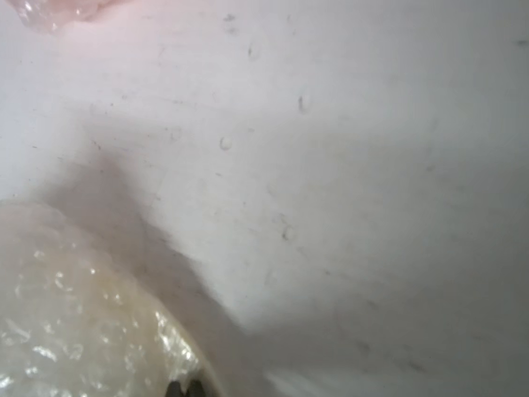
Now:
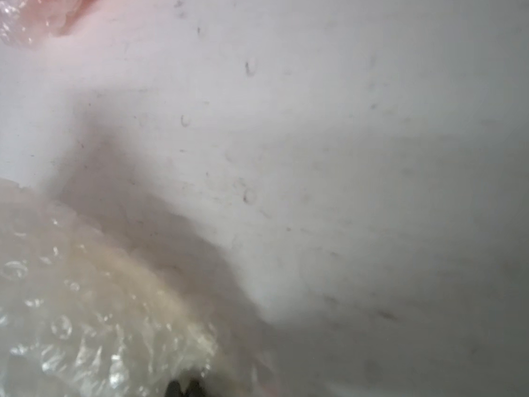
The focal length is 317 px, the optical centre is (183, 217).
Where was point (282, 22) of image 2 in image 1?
[346, 63]
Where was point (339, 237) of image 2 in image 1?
[379, 288]
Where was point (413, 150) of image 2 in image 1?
[464, 216]
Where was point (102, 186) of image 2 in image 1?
[120, 196]
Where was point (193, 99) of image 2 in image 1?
[237, 123]
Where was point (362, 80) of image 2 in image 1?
[422, 139]
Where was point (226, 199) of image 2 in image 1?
[263, 232]
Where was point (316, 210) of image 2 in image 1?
[358, 258]
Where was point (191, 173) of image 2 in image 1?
[227, 200]
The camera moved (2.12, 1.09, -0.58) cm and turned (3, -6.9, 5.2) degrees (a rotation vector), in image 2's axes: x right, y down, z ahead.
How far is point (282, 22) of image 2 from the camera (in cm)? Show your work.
In image 1: (346, 63)
Lens distortion: small, but non-square pixels can throw off triangulation
Depth by eye ≈ 8.2 cm
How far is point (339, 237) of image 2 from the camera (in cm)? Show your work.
In image 1: (379, 288)
Lens distortion: small
Corrected for the turn = (379, 288) rotated by (-3, 6.9, -5.2) degrees = (447, 291)
Disparity in x = 447 − 339 = 108 px
Pixels from centre = 447 − 183 = 264 px
Depth = (focal length × move right − pixels from centre × move ahead) / disparity = (317 × 2.12 − 264 × (-0.58)) / 108 = (672.04 − (-153.12)) / 108 = 825.16 / 108 = 7.6 cm
